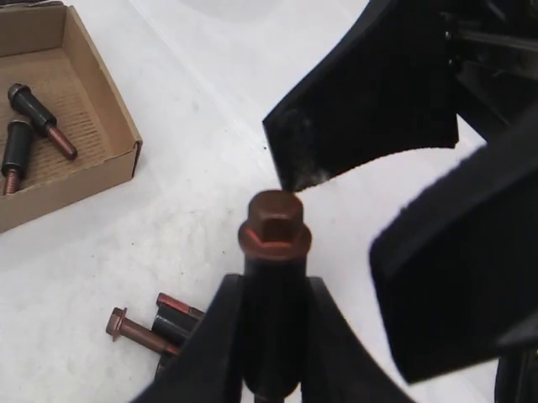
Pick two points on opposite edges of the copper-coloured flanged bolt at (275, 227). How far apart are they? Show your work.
Physical size ≈ 1.6 cm
Edges: (275, 191), (275, 260)
Size in the image = 260 − 191 = 69 px
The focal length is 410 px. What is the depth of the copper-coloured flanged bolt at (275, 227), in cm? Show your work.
Depth = focal length × physical size / size in the image = 410 × 1.6 / 69 = 9.5 cm
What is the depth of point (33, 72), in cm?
35.5
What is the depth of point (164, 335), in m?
0.271
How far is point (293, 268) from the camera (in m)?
0.092
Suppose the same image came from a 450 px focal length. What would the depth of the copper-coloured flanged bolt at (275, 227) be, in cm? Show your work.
Depth = focal length × physical size / size in the image = 450 × 1.6 / 69 = 10.4 cm
